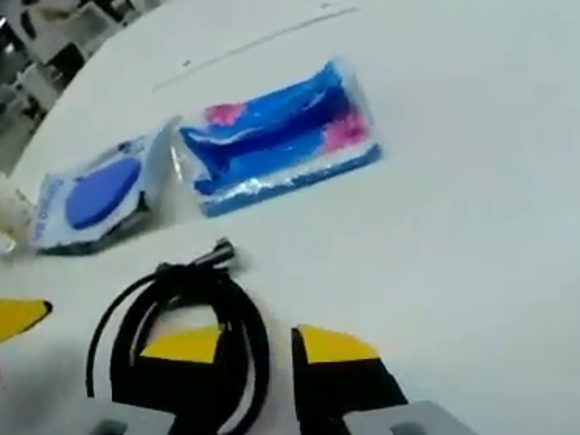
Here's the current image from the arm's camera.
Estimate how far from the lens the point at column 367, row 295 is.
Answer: 15.6 cm.
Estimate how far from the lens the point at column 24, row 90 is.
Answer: 279.9 cm.
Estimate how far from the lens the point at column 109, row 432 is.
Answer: 4.8 cm.
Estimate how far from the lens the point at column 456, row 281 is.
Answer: 14.1 cm.
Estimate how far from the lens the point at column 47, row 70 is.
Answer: 256.8 cm.
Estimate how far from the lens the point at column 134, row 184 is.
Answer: 27.3 cm.
